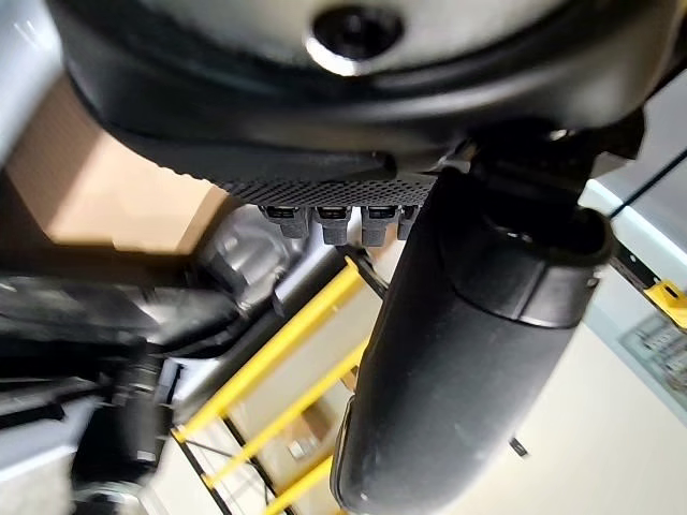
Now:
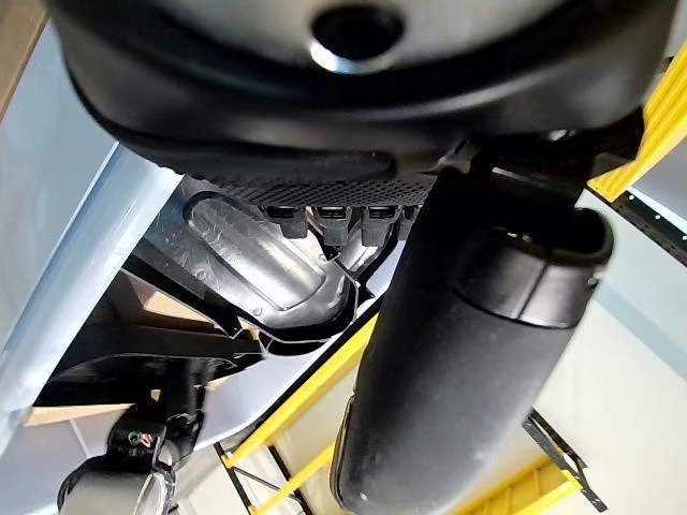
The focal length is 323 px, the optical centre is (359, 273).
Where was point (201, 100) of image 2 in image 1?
on the gripper
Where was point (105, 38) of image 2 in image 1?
on the gripper
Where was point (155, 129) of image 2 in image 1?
on the gripper
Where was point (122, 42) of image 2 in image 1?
on the gripper
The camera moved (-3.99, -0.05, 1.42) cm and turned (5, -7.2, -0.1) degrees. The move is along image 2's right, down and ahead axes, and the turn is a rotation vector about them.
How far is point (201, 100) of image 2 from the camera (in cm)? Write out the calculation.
Match in image 1: it moves with the camera, so can't triangulate
Depth by eye ≈ 4.9 cm
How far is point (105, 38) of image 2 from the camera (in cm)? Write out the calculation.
Match in image 1: it moves with the camera, so can't triangulate
Depth by eye ≈ 4.5 cm
